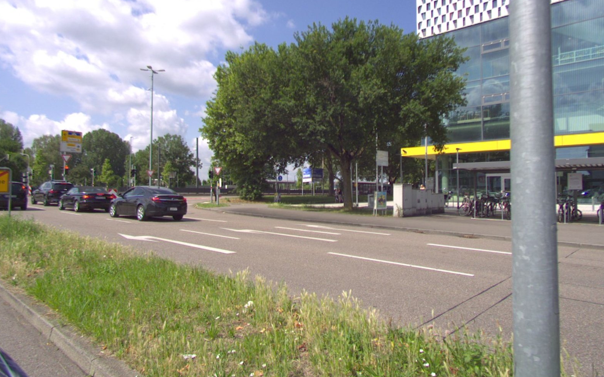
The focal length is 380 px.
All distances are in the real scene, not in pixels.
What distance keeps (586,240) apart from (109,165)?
84.1 m

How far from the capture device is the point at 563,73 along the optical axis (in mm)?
1687

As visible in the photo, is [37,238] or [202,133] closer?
[37,238]

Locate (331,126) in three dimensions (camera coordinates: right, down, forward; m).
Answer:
(1.58, -3.26, 20.53)

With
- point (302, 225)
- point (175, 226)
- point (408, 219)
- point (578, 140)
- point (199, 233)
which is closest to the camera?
point (199, 233)

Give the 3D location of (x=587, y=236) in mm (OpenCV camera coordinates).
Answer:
(9478, 1543, 12608)

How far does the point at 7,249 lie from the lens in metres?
7.31

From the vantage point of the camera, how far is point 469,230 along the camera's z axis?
14.2 metres

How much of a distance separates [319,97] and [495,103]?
19.8m

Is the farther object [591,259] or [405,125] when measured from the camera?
[405,125]

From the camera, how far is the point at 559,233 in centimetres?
1315

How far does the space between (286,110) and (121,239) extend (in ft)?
40.6

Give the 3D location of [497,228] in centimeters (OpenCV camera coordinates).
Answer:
(753, 148, 1465)

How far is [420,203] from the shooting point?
67.2 feet

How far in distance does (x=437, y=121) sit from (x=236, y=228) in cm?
1189

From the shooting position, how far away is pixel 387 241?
1115cm

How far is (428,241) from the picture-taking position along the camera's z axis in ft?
38.2

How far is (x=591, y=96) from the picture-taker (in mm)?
27190

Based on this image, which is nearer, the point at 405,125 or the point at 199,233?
the point at 199,233

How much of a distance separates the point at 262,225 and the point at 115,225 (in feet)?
18.0

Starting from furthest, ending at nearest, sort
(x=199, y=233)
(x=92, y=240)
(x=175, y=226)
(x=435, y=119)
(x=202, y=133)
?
(x=202, y=133), (x=435, y=119), (x=175, y=226), (x=199, y=233), (x=92, y=240)

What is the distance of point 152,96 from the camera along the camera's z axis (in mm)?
42726

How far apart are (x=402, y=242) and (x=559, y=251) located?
3.98 metres
